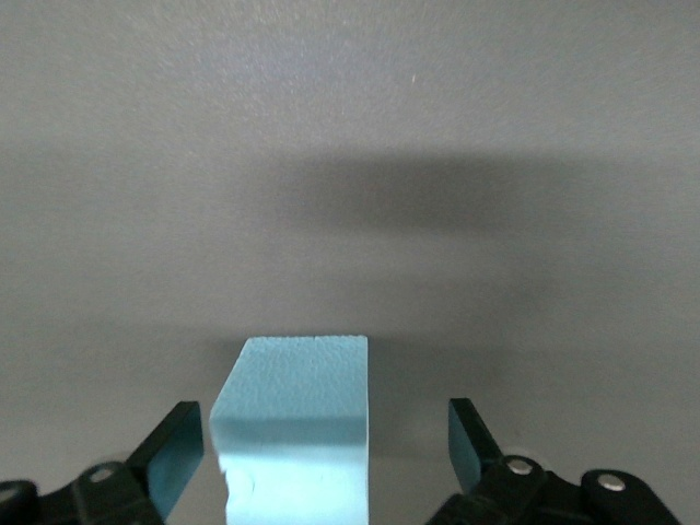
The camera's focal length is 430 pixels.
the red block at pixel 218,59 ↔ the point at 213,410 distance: Not in view
